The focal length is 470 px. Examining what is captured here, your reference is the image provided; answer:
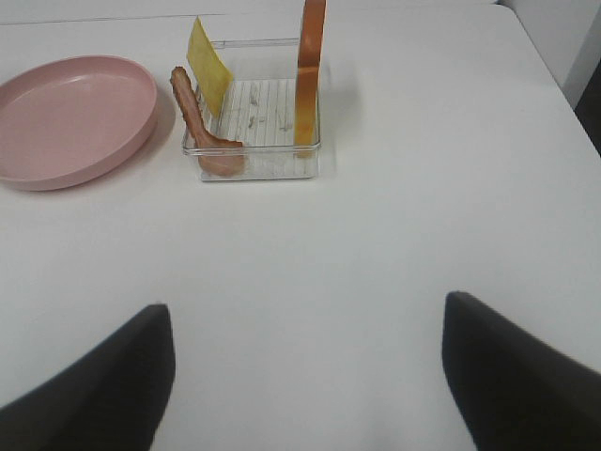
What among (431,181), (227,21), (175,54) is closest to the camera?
(431,181)

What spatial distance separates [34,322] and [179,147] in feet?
0.728

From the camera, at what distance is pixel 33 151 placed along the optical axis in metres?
0.512

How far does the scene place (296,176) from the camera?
1.559 feet

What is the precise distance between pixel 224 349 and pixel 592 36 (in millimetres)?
479

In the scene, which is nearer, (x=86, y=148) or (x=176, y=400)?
(x=176, y=400)

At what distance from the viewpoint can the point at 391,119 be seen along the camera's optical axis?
0.529 m

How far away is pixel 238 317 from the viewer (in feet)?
1.252

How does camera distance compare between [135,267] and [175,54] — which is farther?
[175,54]

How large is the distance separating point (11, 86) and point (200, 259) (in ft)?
1.130

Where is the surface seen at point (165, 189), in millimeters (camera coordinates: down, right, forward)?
(-19, -137, 478)

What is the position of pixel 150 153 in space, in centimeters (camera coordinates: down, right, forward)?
(-6.0, -16.3, 51.3)

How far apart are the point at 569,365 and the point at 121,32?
2.346ft

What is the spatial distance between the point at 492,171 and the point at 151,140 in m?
0.364

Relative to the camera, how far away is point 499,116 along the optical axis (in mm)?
523

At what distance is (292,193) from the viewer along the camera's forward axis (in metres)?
0.466

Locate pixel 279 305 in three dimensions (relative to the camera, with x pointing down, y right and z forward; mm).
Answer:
(80, -17, 386)

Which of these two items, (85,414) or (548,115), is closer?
(85,414)

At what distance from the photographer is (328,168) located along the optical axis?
485 millimetres

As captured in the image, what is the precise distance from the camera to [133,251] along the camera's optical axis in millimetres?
430

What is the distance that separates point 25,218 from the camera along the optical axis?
0.461 metres

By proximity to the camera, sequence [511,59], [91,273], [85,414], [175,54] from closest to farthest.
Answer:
[85,414] → [91,273] → [511,59] → [175,54]

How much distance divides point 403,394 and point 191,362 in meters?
0.159
